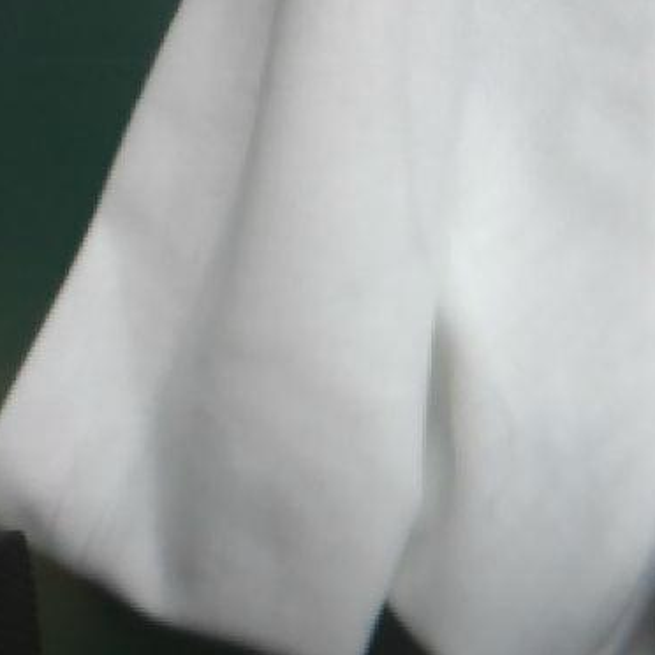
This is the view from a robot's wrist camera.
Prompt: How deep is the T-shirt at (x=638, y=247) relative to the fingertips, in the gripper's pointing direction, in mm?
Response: 24

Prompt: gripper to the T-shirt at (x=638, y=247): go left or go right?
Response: right

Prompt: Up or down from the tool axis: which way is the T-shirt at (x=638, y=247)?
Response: up

